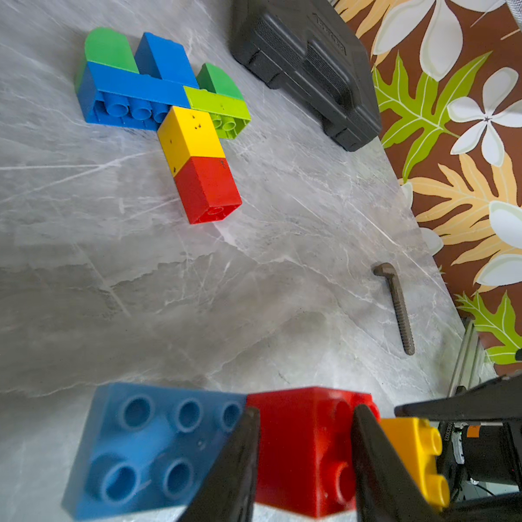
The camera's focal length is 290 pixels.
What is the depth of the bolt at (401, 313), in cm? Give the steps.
Physical size ≈ 12.2 cm
Opposite edges: (381, 263), (415, 347)
Apparent size = sqrt((415 - 381)^2 + (347 - 263)^2) = 91 px
Depth = focal length * physical size / apparent size = 290 * 12.2 / 91 = 38.9 cm
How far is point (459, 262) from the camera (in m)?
0.638
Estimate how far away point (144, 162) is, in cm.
22.1
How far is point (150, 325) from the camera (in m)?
0.189
